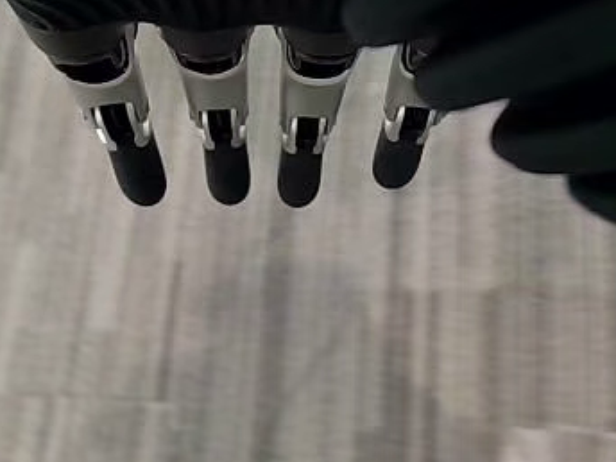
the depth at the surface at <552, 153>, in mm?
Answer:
79 mm
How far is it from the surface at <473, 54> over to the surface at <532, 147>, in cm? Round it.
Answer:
2 cm
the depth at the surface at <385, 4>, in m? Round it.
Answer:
0.06 m
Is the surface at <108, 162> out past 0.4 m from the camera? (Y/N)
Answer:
Y
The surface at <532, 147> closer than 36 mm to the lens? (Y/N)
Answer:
N
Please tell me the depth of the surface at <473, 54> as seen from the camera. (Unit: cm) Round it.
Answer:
7 cm
